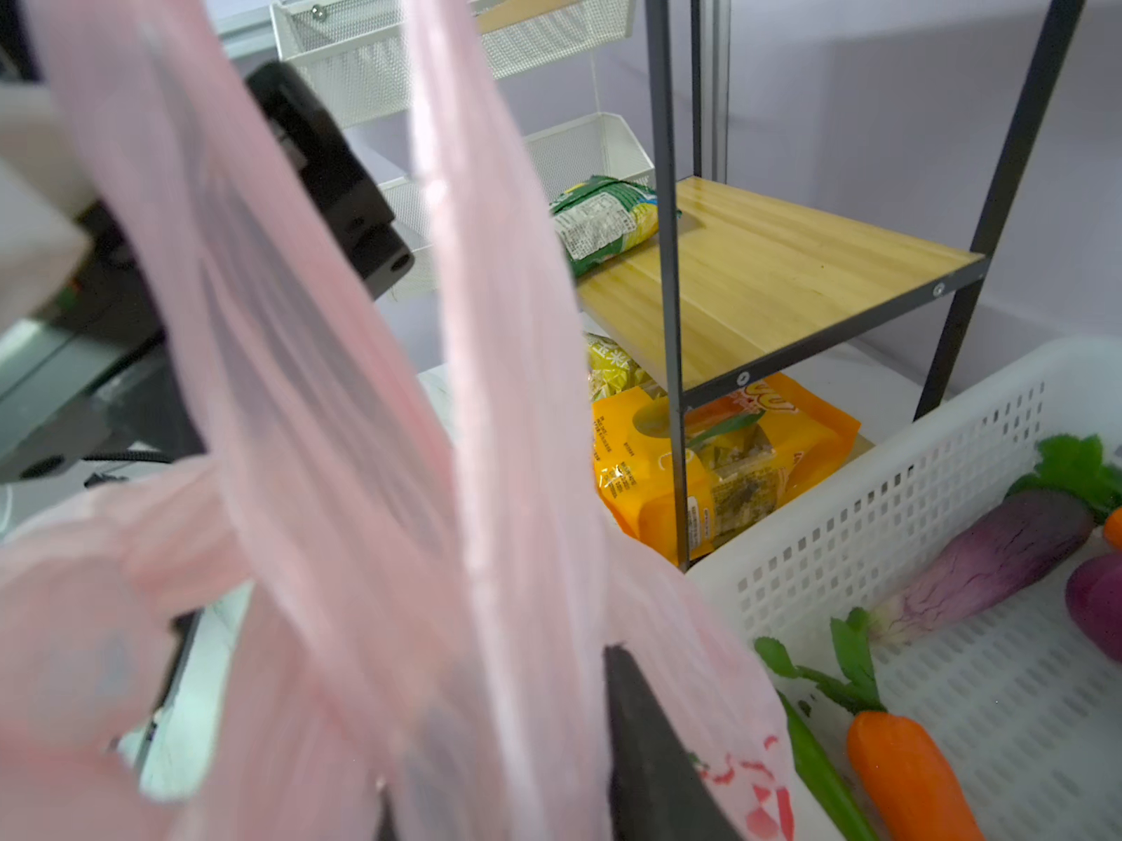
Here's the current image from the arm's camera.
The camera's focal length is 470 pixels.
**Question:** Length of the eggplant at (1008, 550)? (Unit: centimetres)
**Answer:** It measures roughly 14.5 centimetres.

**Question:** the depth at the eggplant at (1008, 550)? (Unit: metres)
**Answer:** The eggplant at (1008, 550) sits about 0.278 metres away.

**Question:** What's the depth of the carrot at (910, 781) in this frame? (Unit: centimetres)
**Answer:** 21.5 centimetres, roughly.

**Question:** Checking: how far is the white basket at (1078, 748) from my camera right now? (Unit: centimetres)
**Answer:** The white basket at (1078, 748) sits about 23.5 centimetres away.

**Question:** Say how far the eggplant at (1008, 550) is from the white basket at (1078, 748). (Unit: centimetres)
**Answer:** Estimated: 9.2 centimetres.

